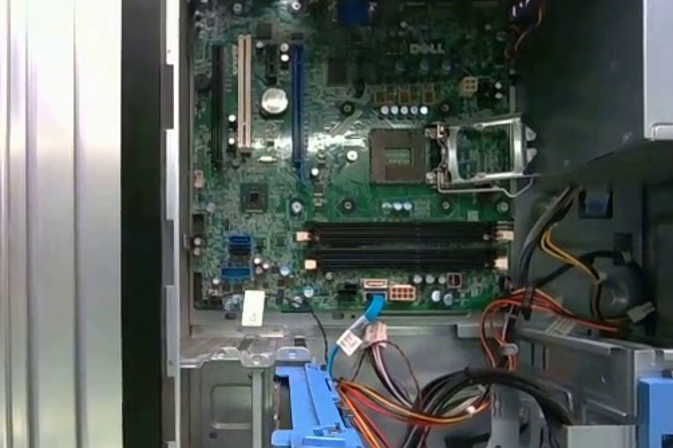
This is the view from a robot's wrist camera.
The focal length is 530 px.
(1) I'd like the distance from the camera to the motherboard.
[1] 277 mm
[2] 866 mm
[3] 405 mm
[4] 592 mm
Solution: [3] 405 mm
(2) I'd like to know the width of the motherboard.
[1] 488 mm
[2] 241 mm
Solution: [2] 241 mm
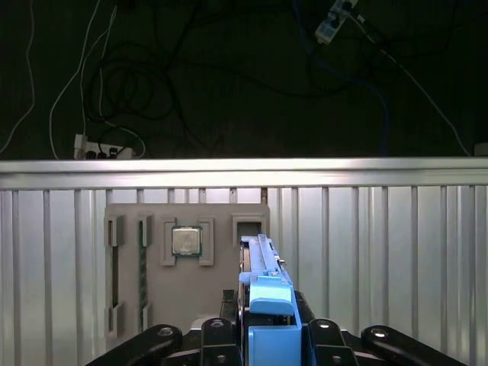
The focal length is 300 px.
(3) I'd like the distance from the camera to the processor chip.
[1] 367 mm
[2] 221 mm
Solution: [1] 367 mm
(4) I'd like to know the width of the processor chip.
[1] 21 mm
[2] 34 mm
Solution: [2] 34 mm
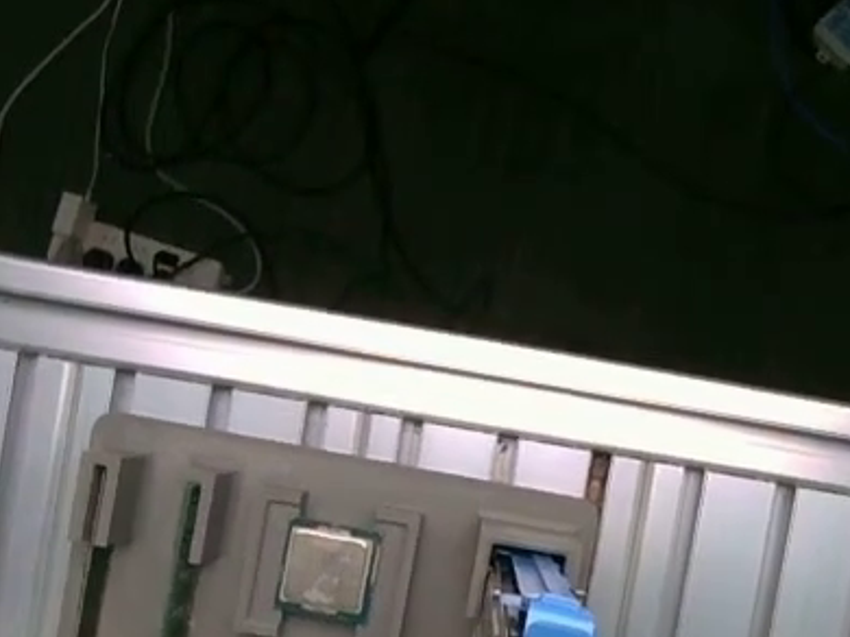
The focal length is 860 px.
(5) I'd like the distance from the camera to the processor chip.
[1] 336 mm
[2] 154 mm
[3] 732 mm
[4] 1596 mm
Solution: [1] 336 mm
